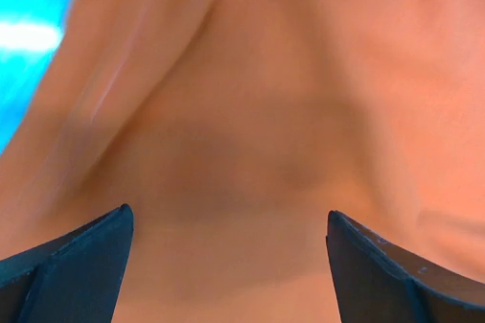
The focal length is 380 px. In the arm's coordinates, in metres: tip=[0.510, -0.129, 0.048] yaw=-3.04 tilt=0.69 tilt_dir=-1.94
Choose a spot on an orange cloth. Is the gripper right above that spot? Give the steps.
Orange cloth: at (237, 89)
Where the gripper would land: (210, 195)
Gap right in the image ≈ 0.012 m
Gap up in the image ≈ 0.048 m
Image right, in the arm's axes = (cos(yaw), sin(yaw)) = (cos(-3.04), sin(-3.04)) = (-0.995, -0.101)
Image up, in the arm's axes = (-sin(yaw), cos(yaw)) = (0.101, -0.995)
Move = gap right × image right + gap up × image up = 0.012 × (-0.995, -0.101) + 0.048 × (0.101, -0.995) = (-0.007, -0.049) m
Goal = tip + move = (0.510, -0.129) + (-0.007, -0.049) = (0.503, -0.178) m
Distance to move = √((-0.007)² + (-0.049)²) = 0.049 m
Lined up (within 0.02 m)? 0.049 ≥ 0.02, so no
